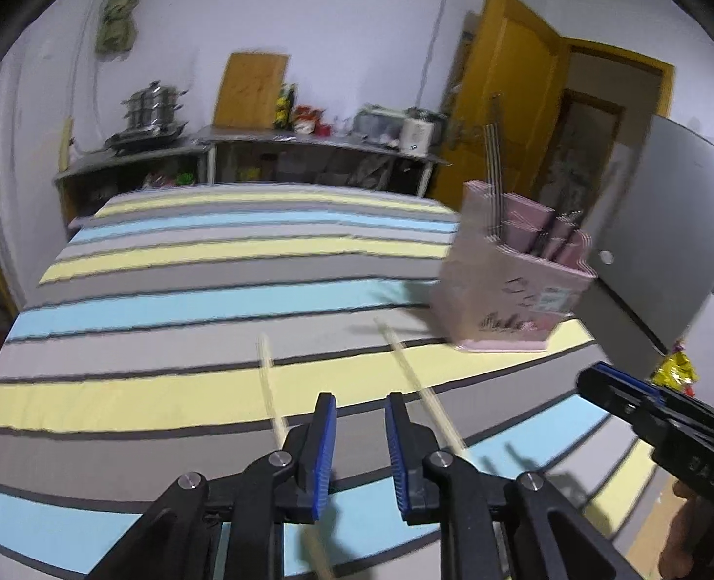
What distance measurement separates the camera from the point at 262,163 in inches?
55.94

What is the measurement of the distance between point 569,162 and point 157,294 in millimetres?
4229

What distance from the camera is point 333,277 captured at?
1.097 ft

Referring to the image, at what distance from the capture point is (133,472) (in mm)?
121

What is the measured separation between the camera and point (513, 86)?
128.2cm

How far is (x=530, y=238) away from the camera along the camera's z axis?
0.264 meters

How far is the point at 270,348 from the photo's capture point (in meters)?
0.232

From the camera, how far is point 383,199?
63.5 cm

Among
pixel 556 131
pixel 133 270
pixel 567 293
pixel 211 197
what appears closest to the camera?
pixel 567 293

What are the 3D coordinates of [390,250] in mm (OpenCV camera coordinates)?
(48, -57, 422)

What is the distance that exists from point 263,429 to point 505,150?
196.2 centimetres

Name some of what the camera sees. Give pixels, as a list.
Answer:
- grey fridge [670,237]

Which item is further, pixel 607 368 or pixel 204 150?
pixel 204 150

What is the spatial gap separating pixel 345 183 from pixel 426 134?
549mm

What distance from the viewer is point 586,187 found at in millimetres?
2901

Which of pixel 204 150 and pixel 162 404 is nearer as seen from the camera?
pixel 162 404

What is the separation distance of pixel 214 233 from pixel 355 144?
43.12 inches

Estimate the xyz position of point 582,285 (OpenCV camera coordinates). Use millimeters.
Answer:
(237, -12, 252)
